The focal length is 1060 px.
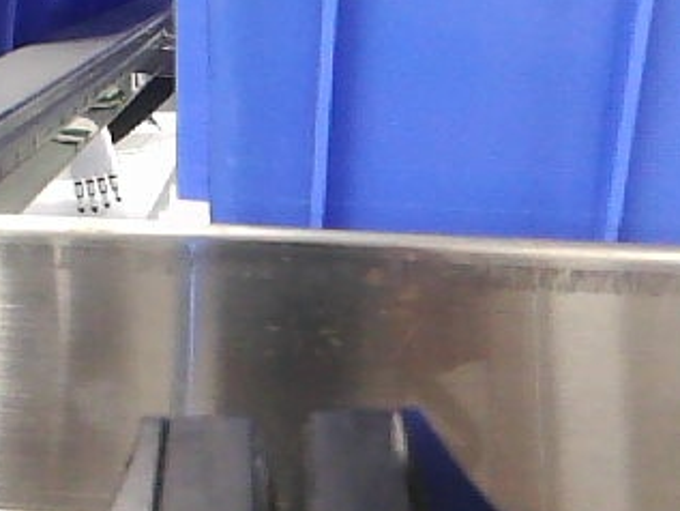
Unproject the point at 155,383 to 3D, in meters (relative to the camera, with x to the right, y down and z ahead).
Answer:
(-0.040, 0.028, 0.229)

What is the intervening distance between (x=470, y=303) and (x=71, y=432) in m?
0.09

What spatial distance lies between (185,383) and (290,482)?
12.8 cm

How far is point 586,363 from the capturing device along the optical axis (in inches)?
9.23

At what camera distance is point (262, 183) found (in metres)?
0.26

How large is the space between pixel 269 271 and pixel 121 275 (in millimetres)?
32

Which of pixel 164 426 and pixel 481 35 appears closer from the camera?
pixel 164 426

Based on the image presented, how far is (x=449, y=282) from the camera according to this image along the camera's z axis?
0.23 m

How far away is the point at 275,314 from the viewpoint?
0.23 metres

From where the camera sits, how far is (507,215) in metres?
0.26

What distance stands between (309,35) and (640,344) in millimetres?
100

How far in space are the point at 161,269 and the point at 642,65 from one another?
0.386ft

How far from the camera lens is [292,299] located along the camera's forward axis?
23.0 cm

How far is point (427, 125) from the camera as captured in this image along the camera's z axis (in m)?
0.25

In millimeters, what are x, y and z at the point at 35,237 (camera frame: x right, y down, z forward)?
(-66, -4, 225)

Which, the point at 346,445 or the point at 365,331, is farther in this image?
the point at 365,331

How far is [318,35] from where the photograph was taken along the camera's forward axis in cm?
24.4

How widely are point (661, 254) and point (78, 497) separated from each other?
0.14 metres

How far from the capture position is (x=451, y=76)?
0.25 metres

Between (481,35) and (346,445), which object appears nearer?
(346,445)

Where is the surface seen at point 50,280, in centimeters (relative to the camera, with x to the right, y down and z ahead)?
(-6.2, 0.5, 22.5)
